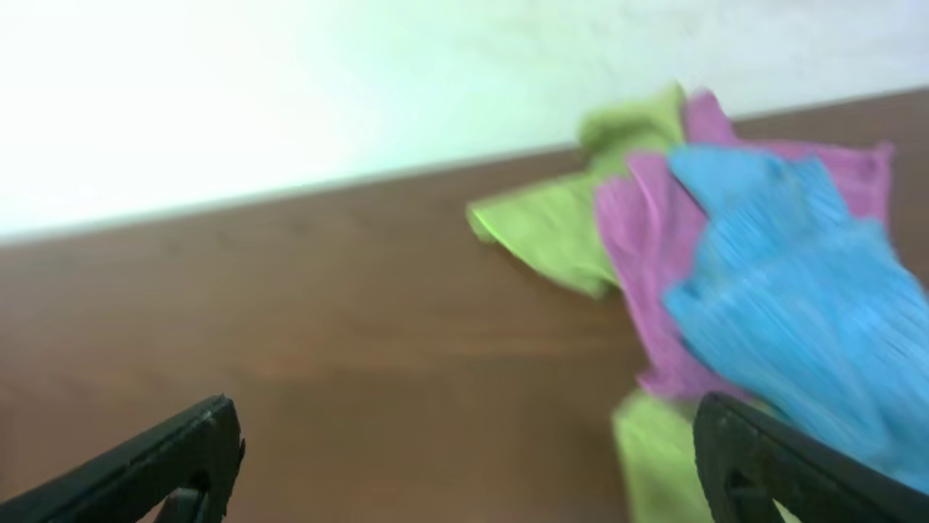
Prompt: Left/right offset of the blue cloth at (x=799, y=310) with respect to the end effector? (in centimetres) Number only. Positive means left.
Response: -16.8

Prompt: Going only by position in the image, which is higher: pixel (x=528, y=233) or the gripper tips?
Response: pixel (x=528, y=233)

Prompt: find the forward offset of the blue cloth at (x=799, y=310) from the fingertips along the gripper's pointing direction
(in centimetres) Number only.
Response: 13.1

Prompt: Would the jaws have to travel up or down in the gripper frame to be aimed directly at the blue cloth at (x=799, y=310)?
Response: down

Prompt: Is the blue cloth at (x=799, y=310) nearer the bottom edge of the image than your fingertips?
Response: no

